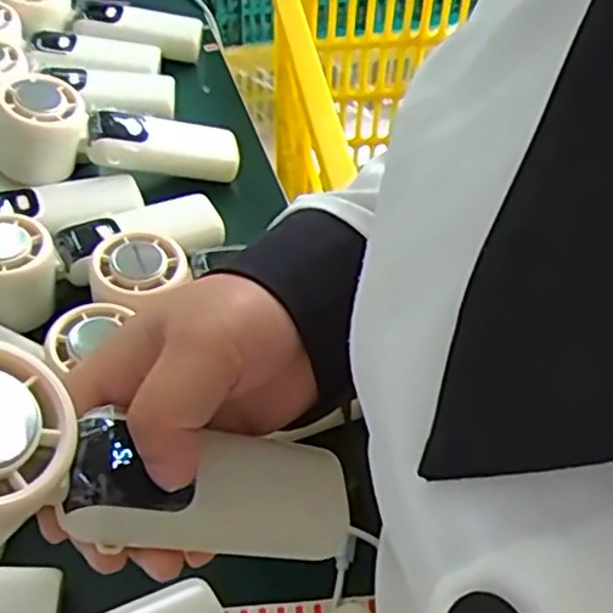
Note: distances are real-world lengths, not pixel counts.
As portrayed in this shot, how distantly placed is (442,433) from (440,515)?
15 mm

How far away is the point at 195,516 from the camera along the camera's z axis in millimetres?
248

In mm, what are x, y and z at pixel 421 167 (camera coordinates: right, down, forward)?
(27, -33, 177)

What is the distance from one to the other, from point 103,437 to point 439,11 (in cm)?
63.4

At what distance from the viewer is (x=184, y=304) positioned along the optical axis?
25.1 centimetres

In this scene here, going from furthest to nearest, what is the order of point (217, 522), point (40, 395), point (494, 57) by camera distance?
point (217, 522) > point (40, 395) > point (494, 57)

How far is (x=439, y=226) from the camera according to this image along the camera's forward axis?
0.17 m

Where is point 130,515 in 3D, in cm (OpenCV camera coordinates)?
(-5.6, 6.6, 23.6)

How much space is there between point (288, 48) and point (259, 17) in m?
0.60

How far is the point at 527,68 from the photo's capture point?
0.545 feet

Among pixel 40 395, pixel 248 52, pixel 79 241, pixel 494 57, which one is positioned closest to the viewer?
pixel 494 57

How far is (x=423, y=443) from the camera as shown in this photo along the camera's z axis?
14.6 cm

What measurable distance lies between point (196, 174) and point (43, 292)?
15.3 centimetres

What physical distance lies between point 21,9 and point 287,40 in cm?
23.9

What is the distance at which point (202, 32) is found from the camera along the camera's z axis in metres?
0.65

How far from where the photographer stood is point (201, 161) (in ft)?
1.75

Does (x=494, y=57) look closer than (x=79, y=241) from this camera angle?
Yes

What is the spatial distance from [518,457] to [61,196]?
42.7 cm

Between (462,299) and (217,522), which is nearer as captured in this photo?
(462,299)

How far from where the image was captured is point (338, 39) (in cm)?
73.3

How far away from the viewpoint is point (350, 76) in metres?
0.77

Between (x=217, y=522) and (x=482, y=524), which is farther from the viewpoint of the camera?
(x=217, y=522)

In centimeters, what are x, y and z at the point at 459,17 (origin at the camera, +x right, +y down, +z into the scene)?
(15.5, -29.2, 75.1)
